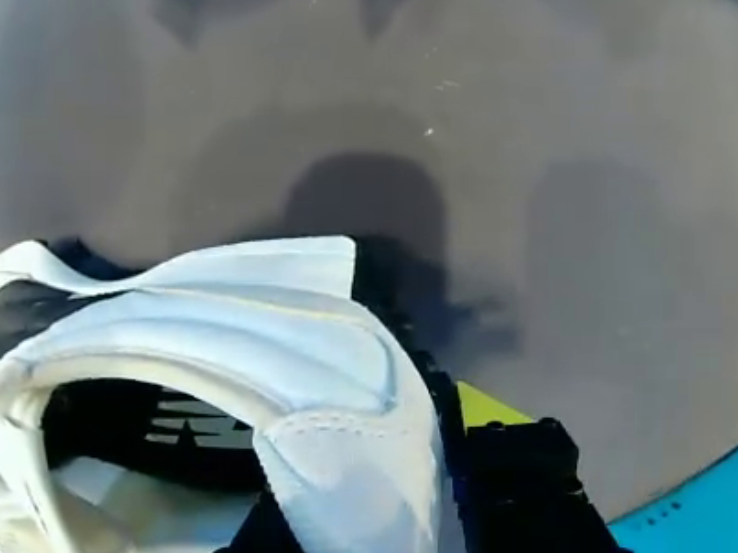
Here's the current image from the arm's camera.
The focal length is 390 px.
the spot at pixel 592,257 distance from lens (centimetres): 16.8
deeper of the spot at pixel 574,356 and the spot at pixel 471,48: spot at pixel 574,356
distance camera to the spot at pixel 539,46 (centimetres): 14.5
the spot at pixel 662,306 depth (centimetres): 17.4
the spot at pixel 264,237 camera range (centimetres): 16.5
